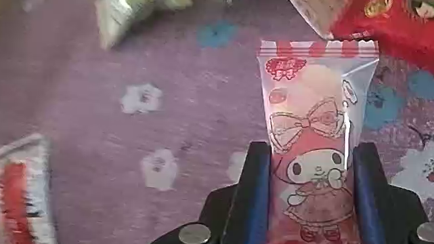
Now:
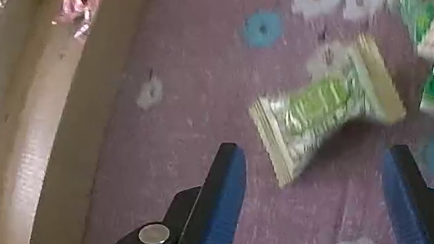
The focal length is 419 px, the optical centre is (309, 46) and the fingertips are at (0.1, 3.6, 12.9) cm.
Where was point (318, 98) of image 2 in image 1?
out of view
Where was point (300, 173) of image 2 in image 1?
[118, 42]
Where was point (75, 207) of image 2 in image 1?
out of view
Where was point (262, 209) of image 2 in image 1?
[86, 67]
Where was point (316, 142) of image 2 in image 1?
[131, 15]
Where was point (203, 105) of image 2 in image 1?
[68, 7]
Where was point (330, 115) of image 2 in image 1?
out of view
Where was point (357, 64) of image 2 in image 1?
out of view
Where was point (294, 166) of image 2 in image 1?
[114, 34]
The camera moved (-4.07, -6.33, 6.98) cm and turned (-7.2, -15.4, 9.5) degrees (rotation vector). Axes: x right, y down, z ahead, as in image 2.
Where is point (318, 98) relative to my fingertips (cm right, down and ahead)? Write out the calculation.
In image 1: out of view, so can't triangulate
Depth by eye: about 14.3 cm
Right of the camera = (x - centre x) * depth / focal length = (318 - 309) * 14.3 / 419 = 0.3 cm
Down from the camera = (y - centre y) * depth / focal length = (98 - 46) * 14.3 / 419 = 1.8 cm
Offset = (right, down, depth) - fingertips = (0.3, 1.8, 14.3) - (0.1, 3.6, 12.9) = (0.2, -1.8, 1.4) cm
If I closed now, would that point be between the fingertips? no
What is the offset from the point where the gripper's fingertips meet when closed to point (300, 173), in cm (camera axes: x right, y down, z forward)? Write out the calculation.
In image 1: (118, 42)
Lens distortion: large, but it mostly cancels out here
With the camera's turn undone = (118, 42) rotated by (7.2, 15.4, -9.5) degrees = (239, 12)
Parallax in y = 12 - 173 = -161 px
Pixels from centre = 12 - 46 = -34 px
Depth = (focal length * move down - pixels from centre * move ahead) / parallax = (419 * (-6.33) - (-34) * 6.98) / (-161) = (-2652.27 - (-237.32)) / (-161) = -2414.95 / (-161) = 15.0 cm
Right of the camera: about -0.3 cm
Down from the camera: about 4.7 cm
Offset = (right, down, depth) - fingertips = (-0.3, 4.7, 15.0) - (0.1, 3.6, 12.9) = (-0.4, 1.1, 2.1) cm
If I closed now, would that point be between the fingertips? no
